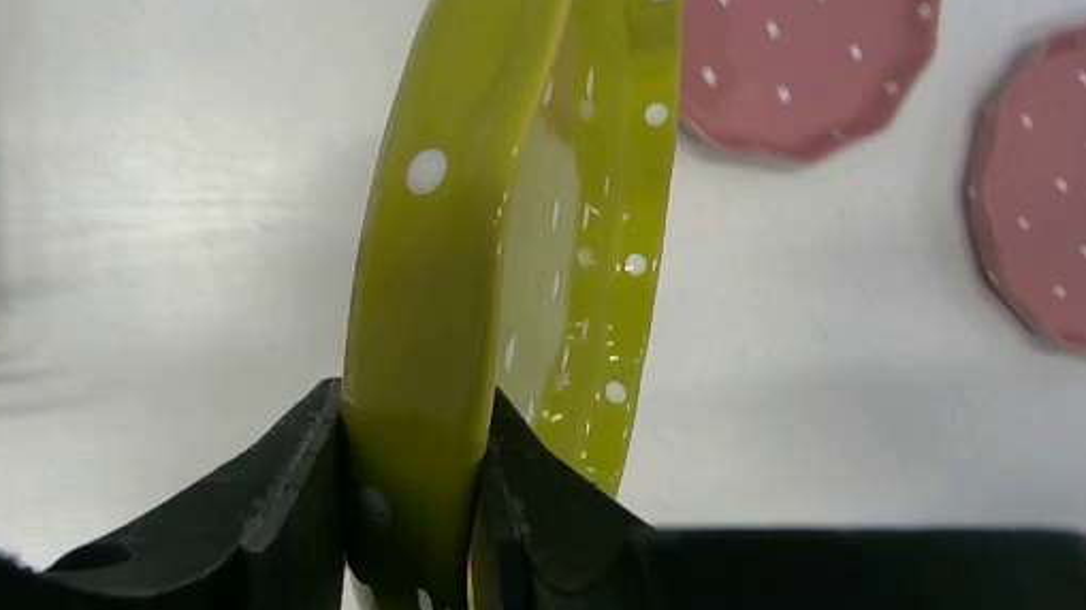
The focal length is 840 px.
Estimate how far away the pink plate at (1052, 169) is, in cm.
46.1
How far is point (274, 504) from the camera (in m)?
0.089
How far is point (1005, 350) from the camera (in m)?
0.467
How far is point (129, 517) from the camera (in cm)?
36.4
